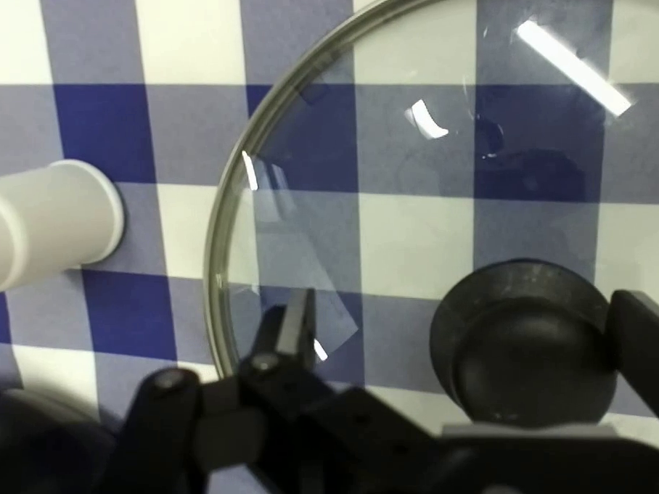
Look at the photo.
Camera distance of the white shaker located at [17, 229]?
19.4 cm
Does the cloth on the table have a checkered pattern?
Yes, the cloth is checkered.
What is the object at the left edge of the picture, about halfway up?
A white cylindrical container
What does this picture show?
A robot gripper is over a glass lid with a black knob, with a white cylindrical object to the left, all on a blue and white checkered cloth.
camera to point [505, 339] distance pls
15.0 cm
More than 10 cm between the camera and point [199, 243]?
yes
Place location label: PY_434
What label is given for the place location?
PY_434
